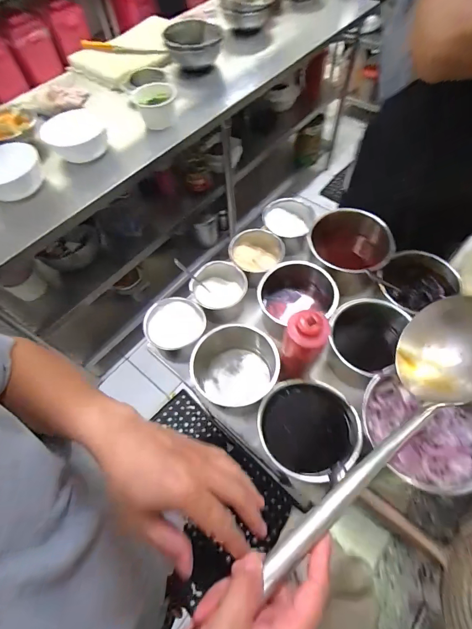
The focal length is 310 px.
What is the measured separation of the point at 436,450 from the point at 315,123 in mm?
1415

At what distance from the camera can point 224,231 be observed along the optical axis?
1418mm

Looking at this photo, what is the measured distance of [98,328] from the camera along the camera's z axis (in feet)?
4.160

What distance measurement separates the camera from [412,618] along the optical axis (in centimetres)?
43.9

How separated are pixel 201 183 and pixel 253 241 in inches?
22.79

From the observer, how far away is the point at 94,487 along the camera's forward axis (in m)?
0.352

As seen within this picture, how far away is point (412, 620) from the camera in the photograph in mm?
437

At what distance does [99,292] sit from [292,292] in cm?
74.1

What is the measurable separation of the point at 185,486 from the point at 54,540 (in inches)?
4.83

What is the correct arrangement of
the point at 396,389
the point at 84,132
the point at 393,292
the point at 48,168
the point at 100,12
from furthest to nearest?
the point at 100,12 → the point at 84,132 → the point at 48,168 → the point at 393,292 → the point at 396,389

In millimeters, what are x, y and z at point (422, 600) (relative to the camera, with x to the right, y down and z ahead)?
(273, 418, 452)

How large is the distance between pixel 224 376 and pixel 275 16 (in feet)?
3.970

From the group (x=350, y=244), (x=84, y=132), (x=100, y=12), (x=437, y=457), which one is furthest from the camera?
(x=100, y=12)

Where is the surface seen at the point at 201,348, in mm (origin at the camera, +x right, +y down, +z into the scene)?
(-68, 67, 608)

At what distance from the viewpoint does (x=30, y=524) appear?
0.249 metres

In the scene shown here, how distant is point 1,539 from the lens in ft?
0.729

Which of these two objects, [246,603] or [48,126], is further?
[48,126]

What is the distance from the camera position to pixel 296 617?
0.696 ft

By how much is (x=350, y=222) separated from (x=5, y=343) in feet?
2.115

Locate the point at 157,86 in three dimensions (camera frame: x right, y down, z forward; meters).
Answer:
(-0.223, -0.645, 0.876)

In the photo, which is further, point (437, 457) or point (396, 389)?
point (396, 389)

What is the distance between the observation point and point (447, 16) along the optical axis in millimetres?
412

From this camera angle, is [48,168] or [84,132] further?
[84,132]
